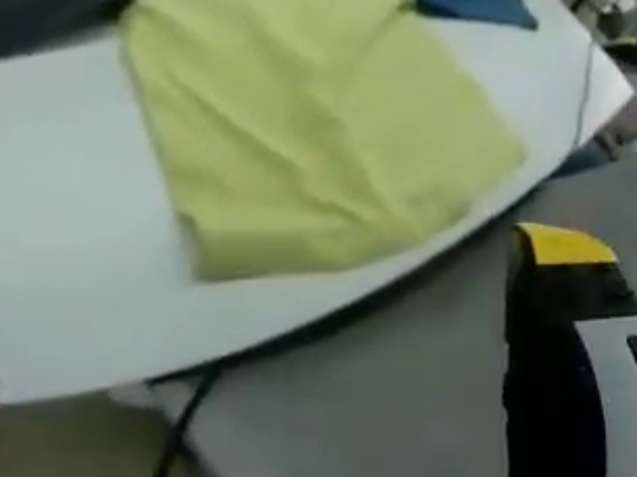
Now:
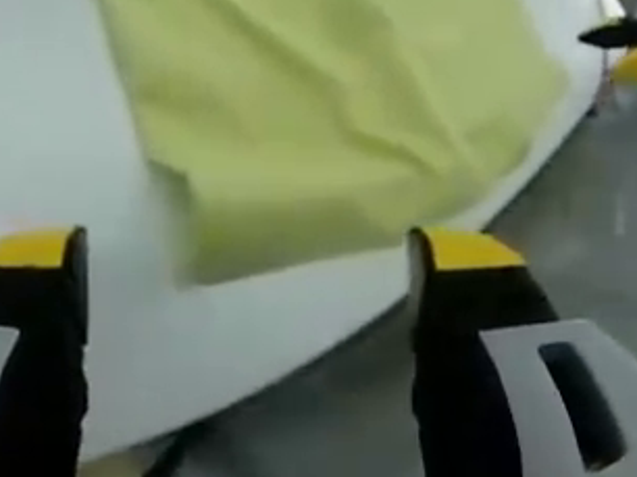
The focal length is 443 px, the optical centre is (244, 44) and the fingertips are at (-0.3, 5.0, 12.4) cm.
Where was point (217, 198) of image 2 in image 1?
[212, 232]
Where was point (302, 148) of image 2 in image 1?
[270, 206]
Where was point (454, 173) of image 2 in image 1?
[387, 226]
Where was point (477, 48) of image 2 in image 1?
[426, 136]
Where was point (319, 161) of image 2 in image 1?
[281, 214]
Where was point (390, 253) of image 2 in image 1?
[331, 273]
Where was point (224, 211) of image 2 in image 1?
[217, 240]
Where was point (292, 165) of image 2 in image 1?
[261, 216]
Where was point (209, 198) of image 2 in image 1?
[207, 232]
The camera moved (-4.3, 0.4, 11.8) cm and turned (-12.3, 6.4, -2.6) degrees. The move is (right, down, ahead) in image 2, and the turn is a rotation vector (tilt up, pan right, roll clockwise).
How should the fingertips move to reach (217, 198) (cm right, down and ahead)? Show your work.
Same point in image 1: (212, 232)
Lens distortion: too large to triangulate
Depth by eye: about 15.4 cm
Right of the camera: about -1.0 cm
Down from the camera: about 5.6 cm
From the fingertips = (right, down, depth) - fingertips = (-1.0, 5.6, 15.4) - (-0.3, 5.0, 12.4) = (-0.7, 0.6, 3.0) cm
Between the fingers? no
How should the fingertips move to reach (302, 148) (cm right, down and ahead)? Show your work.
Same point in image 1: (270, 206)
Lens distortion: small
Without the rotation = (270, 206) rotated by (12.3, -6.4, 2.6) degrees = (215, 104)
Parallax in x = 215 - 302 = -87 px
Pixels from centre = 215 - 244 = -29 px
Depth = (focal length * move right - pixels from centre * move ahead) / parallax = (443 * (-4.3) - (-29) * 11.8) / (-87) = (-1904.9 - (-342.2)) / (-87) = -1562.7 / (-87) = 18.0 cm
Right of the camera = (x - centre x) * depth / focal length = (302 - 244) * 18.0 / 443 = 2.4 cm
Down from the camera = (y - centre y) * depth / focal length = (148 - 44) * 18.0 / 443 = 4.2 cm
From the fingertips = (right, down, depth) - fingertips = (2.4, 4.2, 18.0) - (-0.3, 5.0, 12.4) = (2.7, -0.8, 5.6) cm
Between the fingers? no
